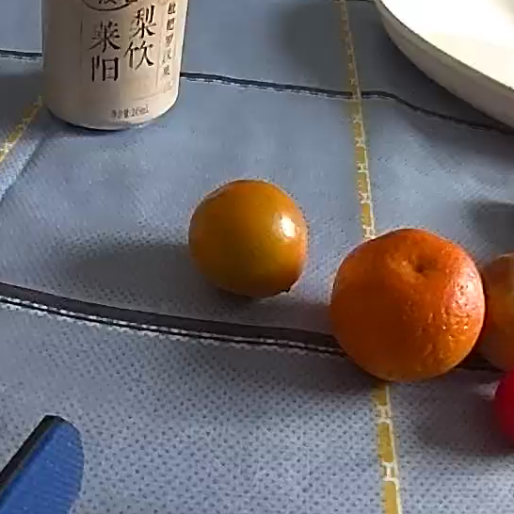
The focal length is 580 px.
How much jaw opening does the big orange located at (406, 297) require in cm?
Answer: 4.5
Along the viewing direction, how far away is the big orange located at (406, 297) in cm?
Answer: 15.7
